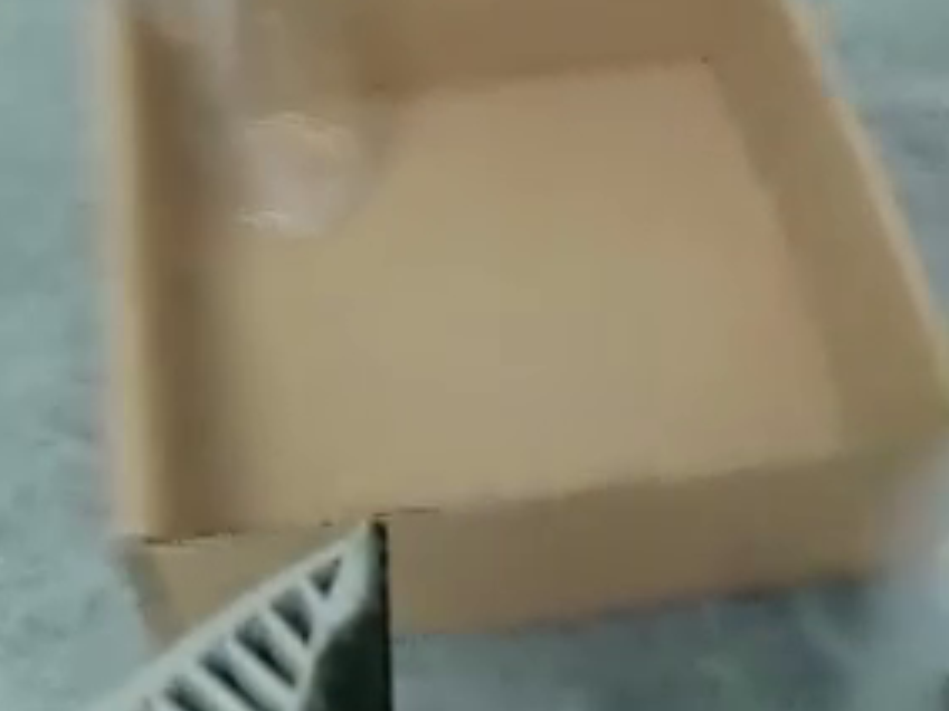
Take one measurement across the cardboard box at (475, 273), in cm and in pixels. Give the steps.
Physical span ~ 14.6 cm
Endpoints: (111, 311), (902, 230)
Span in pixels = sqrt((902 - 111)**2 + (311 - 230)**2) = 795 px
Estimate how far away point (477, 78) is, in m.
0.36
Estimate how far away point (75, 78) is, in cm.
34.9
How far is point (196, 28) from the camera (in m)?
0.31
